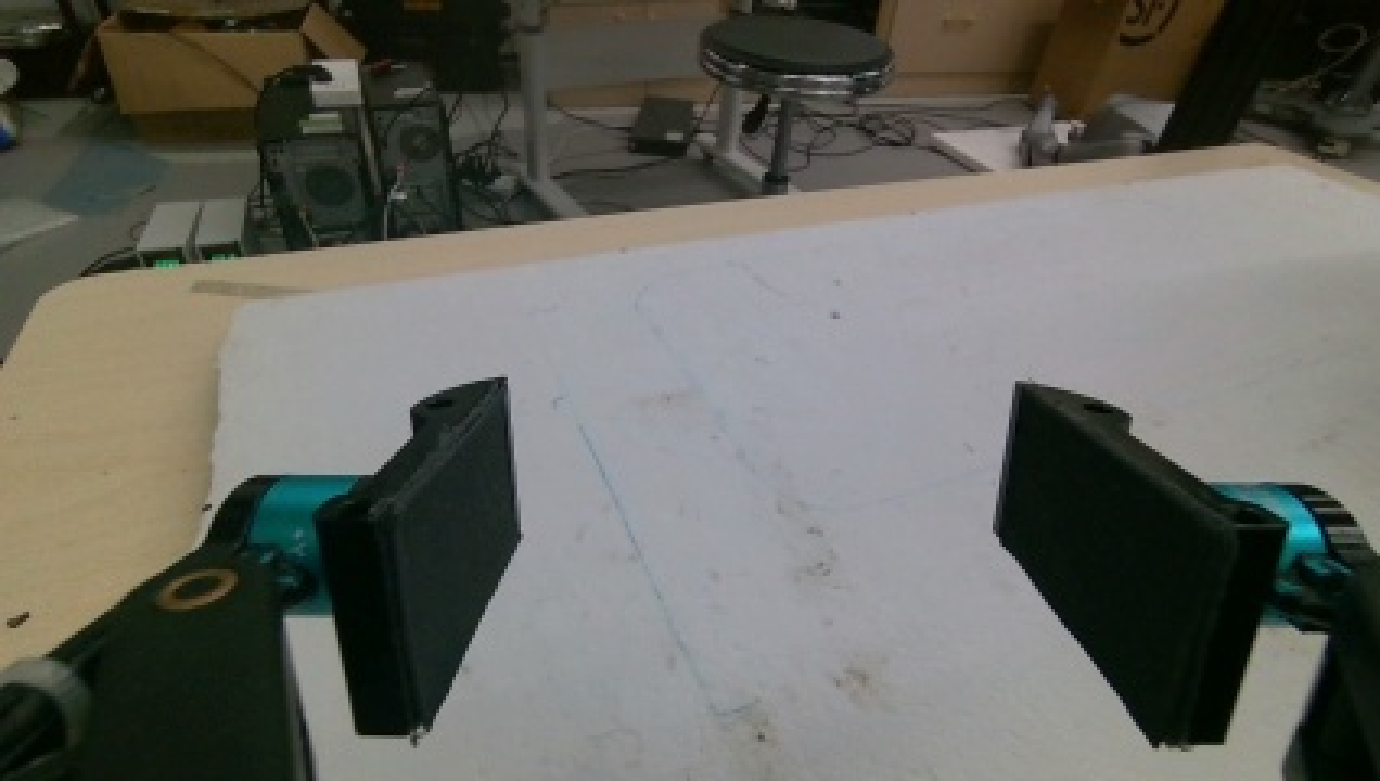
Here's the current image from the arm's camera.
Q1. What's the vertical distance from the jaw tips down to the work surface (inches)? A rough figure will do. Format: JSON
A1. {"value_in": 5}

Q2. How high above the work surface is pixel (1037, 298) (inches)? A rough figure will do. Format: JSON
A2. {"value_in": 0}

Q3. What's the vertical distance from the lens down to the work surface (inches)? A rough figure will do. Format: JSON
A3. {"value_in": 8}

